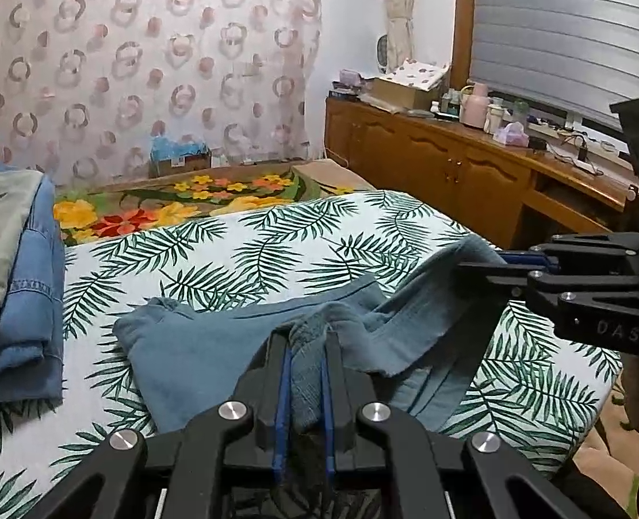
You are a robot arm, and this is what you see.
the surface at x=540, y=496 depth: 5 cm
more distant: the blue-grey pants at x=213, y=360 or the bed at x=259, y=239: the bed
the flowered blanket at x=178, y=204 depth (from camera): 116 cm
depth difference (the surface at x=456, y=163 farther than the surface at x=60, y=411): 134 cm
